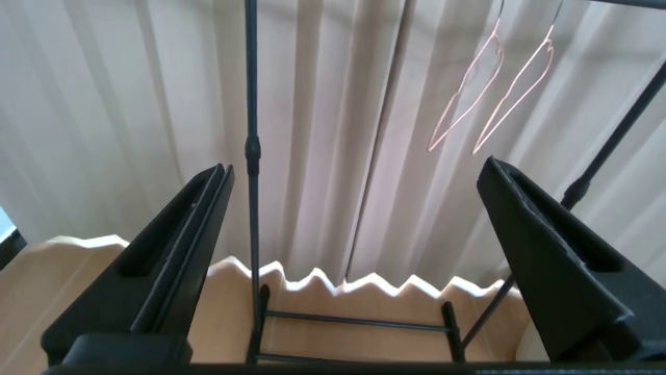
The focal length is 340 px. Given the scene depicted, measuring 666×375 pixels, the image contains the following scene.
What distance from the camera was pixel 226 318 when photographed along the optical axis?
1.302 m

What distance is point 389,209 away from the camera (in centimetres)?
121.3

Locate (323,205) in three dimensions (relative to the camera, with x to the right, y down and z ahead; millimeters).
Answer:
(-27, 73, 1204)

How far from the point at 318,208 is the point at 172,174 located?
0.511 m

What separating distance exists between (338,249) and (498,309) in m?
0.770

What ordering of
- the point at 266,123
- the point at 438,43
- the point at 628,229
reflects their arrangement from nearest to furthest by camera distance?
the point at 438,43 < the point at 266,123 < the point at 628,229

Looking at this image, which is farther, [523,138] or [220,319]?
[220,319]

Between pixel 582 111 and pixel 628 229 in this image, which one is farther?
pixel 628 229

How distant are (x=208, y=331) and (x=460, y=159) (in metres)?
1.076

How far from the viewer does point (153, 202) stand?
1263 millimetres

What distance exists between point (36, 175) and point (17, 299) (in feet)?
1.540

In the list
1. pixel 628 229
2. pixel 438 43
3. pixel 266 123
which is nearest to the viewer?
pixel 438 43

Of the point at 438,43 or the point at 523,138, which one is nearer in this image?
the point at 438,43

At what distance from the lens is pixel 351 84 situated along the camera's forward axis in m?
0.918

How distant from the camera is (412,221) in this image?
122.5 centimetres

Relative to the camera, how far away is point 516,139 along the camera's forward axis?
3.283 feet

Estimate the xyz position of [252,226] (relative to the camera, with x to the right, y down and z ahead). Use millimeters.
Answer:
(-197, 105, 865)

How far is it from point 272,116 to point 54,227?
3.726 feet

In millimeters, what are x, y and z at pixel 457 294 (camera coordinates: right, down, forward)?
(557, 483, 1504)

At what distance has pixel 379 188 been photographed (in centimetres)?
110.9

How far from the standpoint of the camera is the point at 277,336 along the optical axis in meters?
1.264

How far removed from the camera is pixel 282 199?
46.83 inches

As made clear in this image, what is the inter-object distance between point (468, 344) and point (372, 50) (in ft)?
3.449
